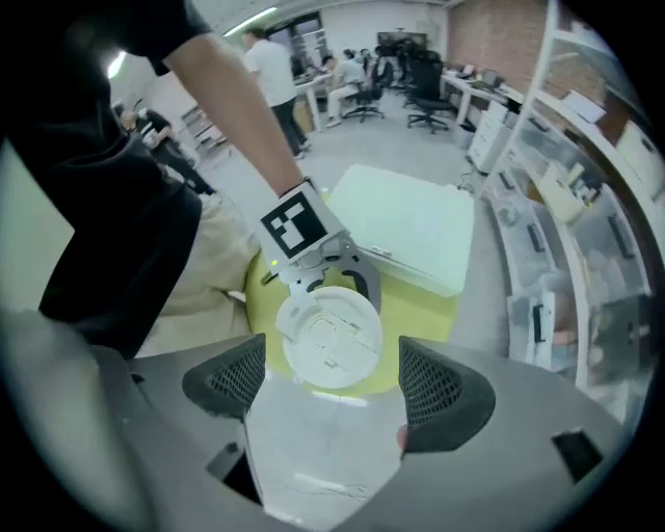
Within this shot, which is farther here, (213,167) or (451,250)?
(213,167)

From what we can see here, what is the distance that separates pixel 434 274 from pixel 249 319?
0.416 m

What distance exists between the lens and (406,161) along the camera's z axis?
1.515m

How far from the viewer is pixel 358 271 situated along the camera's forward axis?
18.4 cm

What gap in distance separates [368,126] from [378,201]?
2755 mm

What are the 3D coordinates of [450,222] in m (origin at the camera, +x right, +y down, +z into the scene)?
(0.248, -0.087, 0.279)

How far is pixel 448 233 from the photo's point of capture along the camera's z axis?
10.68 inches

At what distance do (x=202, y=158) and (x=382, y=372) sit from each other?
16.941 ft

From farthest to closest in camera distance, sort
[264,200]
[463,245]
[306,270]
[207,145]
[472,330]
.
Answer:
[207,145] → [264,200] → [472,330] → [463,245] → [306,270]

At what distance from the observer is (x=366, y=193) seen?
346 millimetres

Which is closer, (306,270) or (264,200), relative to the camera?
(306,270)

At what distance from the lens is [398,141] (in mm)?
1712

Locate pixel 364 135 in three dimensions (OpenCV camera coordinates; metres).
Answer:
(0.469, -1.902, 1.913)

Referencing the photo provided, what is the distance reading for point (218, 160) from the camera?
8.582 feet

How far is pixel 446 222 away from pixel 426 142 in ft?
7.528

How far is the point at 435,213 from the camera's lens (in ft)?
0.962

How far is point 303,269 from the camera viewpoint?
180 millimetres
